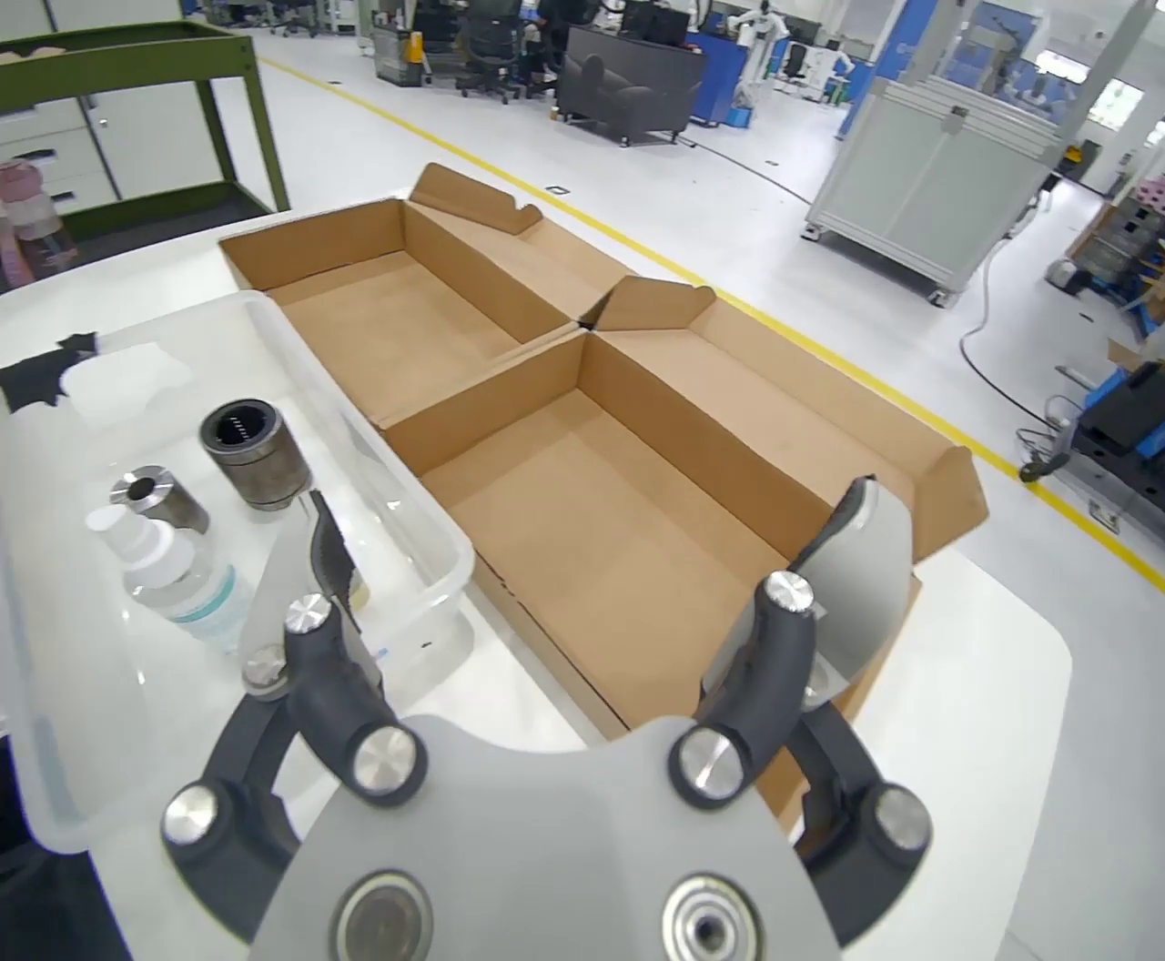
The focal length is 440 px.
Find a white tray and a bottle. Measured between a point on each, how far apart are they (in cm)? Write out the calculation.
White tray: at (115, 702), depth ~ 23.9 cm
Bottle: at (171, 569), depth ~ 19.7 cm
Difference in the image plane ~ 12.5 cm
Depth difference = 23.9 - 19.7 = 4.2 cm
Straight-line distance = sqrt(difference in the image plane**2 + depth difference**2) = sqrt(12.5**2 + 4.2**2) = 13.2 cm
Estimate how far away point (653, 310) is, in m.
0.467
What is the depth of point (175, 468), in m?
0.341
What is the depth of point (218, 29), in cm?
65.4
